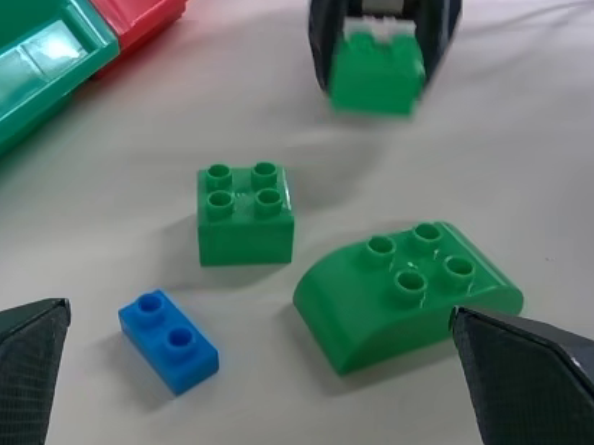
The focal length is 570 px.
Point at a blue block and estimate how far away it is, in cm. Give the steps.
Pixel: (169, 342)
Edges: (136, 300), (202, 380)
Apparent span = √((202 - 136)² + (380 - 300)²) = 104 px
Real span ≈ 3.1 cm
Depth = focal length · real span / apparent span = 570 · 3.1 / 104 = 17.0 cm
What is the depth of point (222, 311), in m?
0.180
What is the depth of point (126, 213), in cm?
21.6
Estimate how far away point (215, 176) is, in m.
0.204
